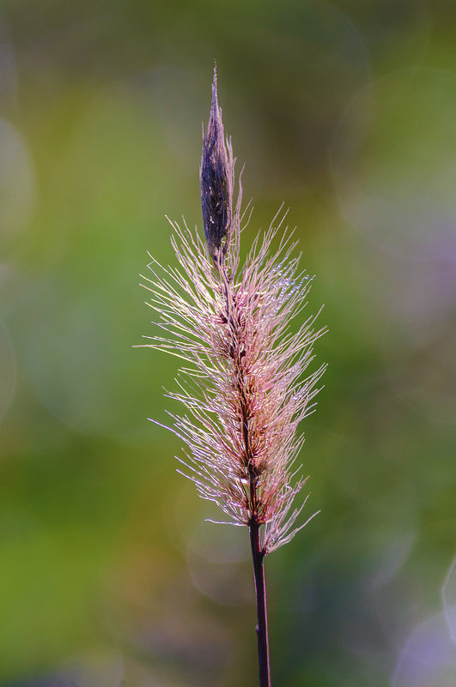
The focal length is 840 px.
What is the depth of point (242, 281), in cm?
12.6
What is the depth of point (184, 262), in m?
0.130
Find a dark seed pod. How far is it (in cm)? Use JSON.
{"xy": [216, 183], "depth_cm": 11.7}
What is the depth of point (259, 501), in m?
0.124
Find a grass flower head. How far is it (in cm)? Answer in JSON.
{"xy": [239, 354], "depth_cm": 12.4}
